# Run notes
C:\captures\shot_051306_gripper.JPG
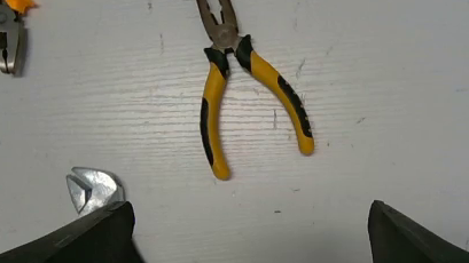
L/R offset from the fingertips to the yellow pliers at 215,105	left 34 mm
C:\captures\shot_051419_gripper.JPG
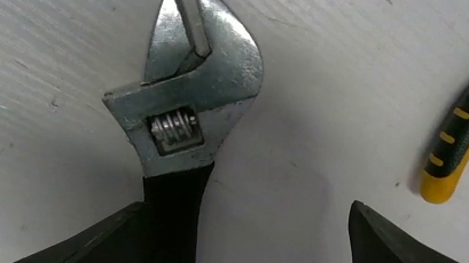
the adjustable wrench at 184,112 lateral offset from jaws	left 21 mm
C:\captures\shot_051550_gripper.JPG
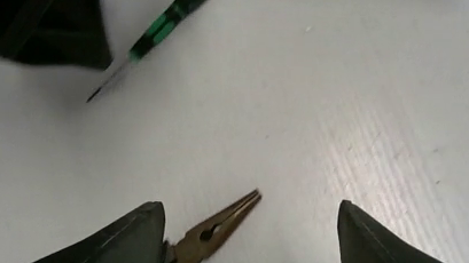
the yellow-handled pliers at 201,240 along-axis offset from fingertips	67 mm
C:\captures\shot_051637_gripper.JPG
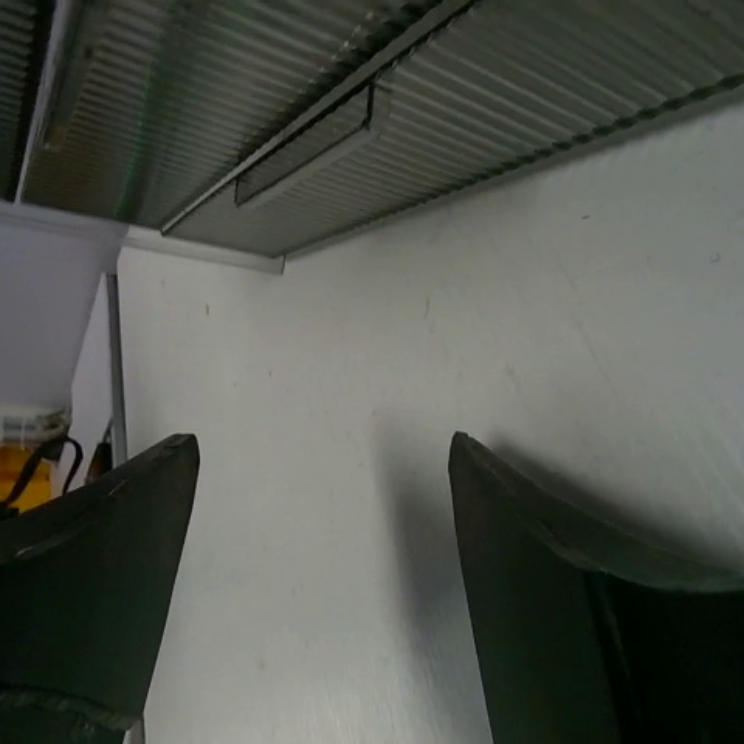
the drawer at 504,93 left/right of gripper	right
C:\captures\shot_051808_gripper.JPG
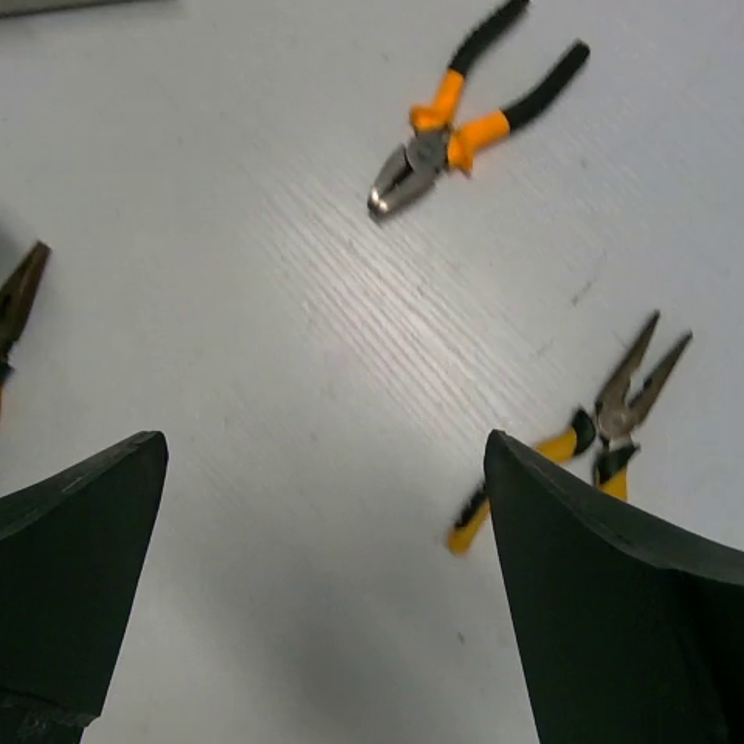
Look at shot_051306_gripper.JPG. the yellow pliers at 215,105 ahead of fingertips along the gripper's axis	156 mm
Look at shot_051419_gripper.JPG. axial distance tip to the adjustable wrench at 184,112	21 mm
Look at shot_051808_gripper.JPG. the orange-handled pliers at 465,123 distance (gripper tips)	244 mm
